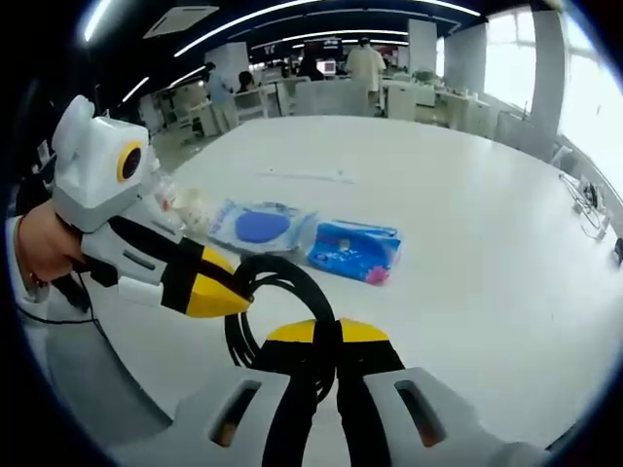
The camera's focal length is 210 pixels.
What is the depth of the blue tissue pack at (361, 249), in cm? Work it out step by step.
True span ≈ 12.6 cm
Endpoints: (316, 237), (395, 259)
Span in the image = √((395 - 316)² + (259 - 237)²) = 82 px
Distance from the camera = focal length × true span / span in the image = 210 × 12.6 / 82 = 32.3 cm
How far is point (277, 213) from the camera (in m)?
0.400
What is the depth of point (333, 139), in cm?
68.1
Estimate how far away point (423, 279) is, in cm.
27.4
